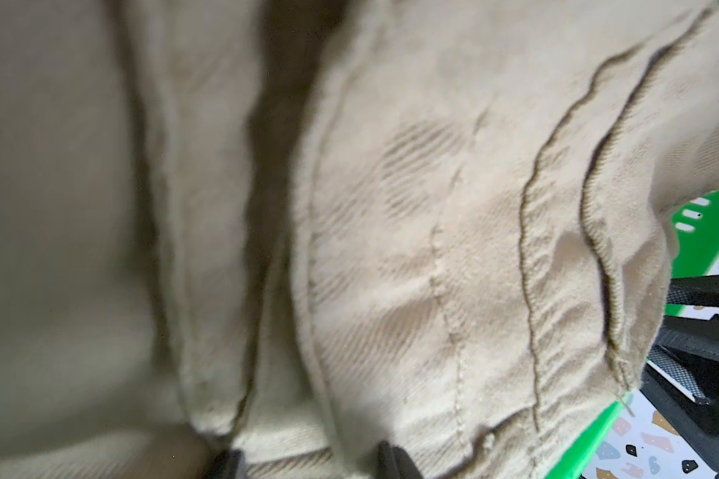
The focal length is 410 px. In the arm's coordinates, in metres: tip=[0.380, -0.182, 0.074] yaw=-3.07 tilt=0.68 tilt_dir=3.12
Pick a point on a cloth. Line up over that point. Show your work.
Cloth: pixel (346, 255)
Spot straight below the gripper: (315, 459)
Gap right in the picture ≈ 0.009 m
Gap up in the picture ≈ 0.050 m
Picture right, in the arm's axes = (cos(yaw), sin(yaw)) = (cos(-3.07), sin(-3.07)) = (-0.997, -0.072)
Picture up, in the arm's axes = (-sin(yaw), cos(yaw)) = (0.072, -0.997)
Move = gap right × picture right + gap up × picture up = 0.009 × (-0.997, -0.072) + 0.050 × (0.072, -0.997) = (-0.005, -0.050) m
New position = tip + move = (0.380, -0.182) + (-0.005, -0.050) = (0.375, -0.232) m
Length of the move = √((-0.005)² + (-0.050)²) = 0.050 m
Lined up to begin with (within 0.02 m)? 0.050 ≥ 0.02, so no
